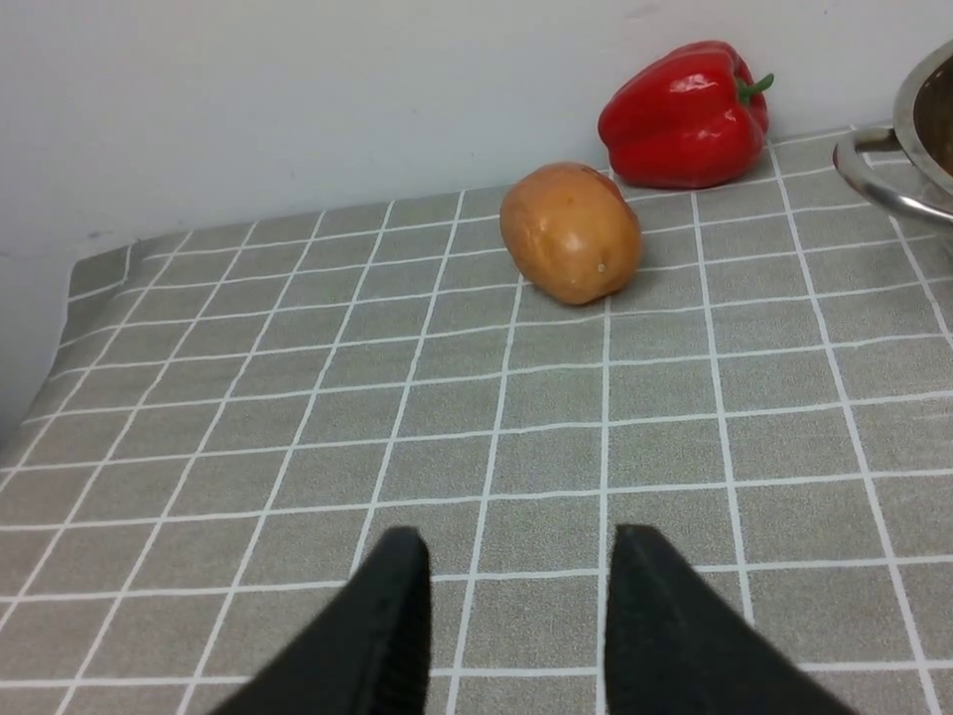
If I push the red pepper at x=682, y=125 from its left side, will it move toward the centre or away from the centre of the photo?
away from the centre
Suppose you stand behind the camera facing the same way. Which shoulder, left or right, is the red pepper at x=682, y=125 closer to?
right
